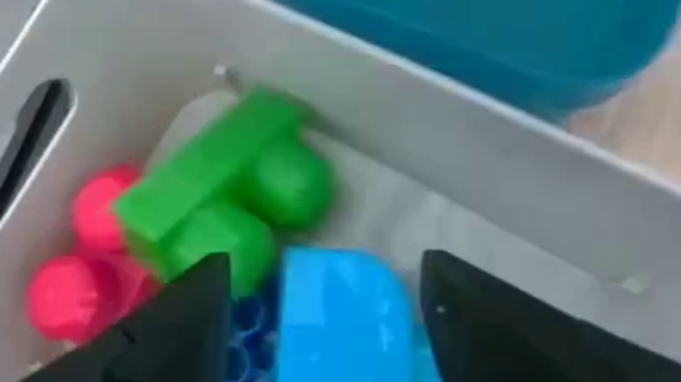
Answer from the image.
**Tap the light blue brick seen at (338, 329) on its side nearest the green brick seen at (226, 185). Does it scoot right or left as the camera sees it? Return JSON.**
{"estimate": "right"}

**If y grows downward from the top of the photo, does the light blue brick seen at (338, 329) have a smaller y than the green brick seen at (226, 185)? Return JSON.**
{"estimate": "no"}

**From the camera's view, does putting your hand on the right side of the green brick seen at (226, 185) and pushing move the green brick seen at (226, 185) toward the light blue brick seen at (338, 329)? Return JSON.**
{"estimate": "no"}

